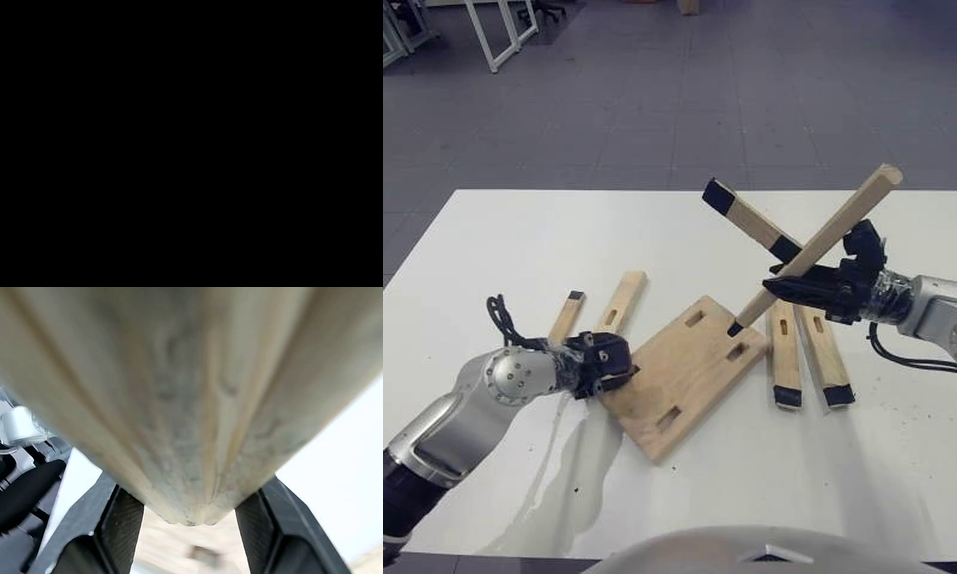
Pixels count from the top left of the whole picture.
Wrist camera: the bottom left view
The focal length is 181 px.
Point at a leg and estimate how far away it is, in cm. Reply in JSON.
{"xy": [191, 395], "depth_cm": 3.6}
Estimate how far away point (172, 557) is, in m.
0.223
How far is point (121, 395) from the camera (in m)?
0.036
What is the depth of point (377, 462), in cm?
21.1
